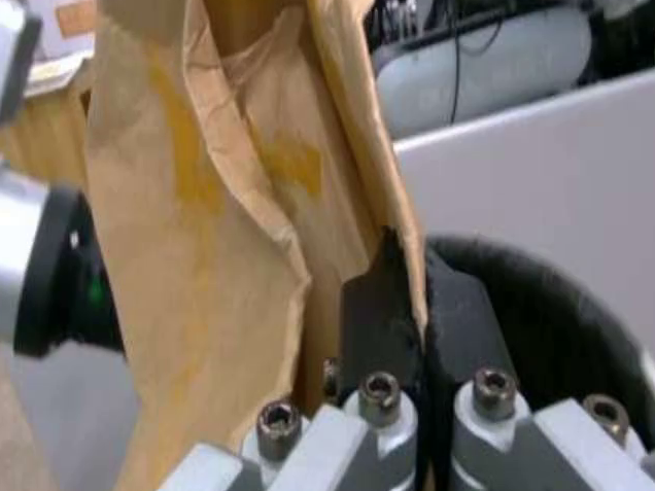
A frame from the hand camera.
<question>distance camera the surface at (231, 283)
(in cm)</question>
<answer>~15.2 cm</answer>
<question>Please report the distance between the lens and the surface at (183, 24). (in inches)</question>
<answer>~6.1 in</answer>
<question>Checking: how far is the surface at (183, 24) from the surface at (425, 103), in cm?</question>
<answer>~96.9 cm</answer>
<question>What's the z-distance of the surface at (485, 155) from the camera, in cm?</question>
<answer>~57.7 cm</answer>
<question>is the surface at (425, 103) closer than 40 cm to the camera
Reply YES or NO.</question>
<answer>NO</answer>
